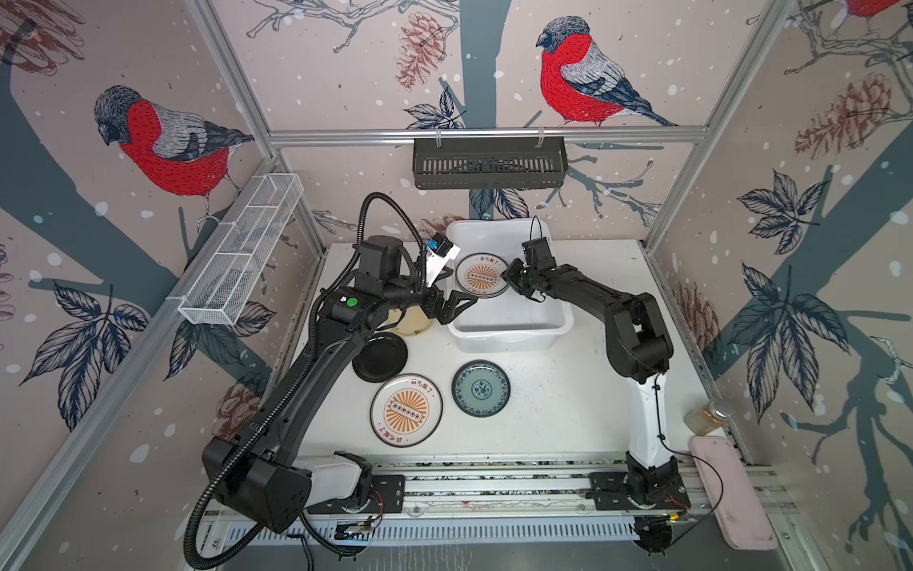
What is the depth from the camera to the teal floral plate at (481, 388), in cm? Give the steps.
Edge pixels: (481, 359), (481, 417)
Actual span ~ 14.7 cm
Apparent span = 417 - 359 = 58 px
Focal length ~ 350 px
Depth = focal length * actual span / apparent span = 350 * 14.7 / 58 = 88.7 cm
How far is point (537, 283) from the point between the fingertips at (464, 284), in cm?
20.0
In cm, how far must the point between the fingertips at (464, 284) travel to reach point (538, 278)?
20.0
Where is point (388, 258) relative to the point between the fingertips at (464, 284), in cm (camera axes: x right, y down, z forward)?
-12.0, -4.6, -15.4
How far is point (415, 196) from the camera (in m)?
1.130
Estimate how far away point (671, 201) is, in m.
1.103
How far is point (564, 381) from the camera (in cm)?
91.2
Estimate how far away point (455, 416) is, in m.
0.855
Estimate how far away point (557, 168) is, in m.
0.946
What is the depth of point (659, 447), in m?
0.631
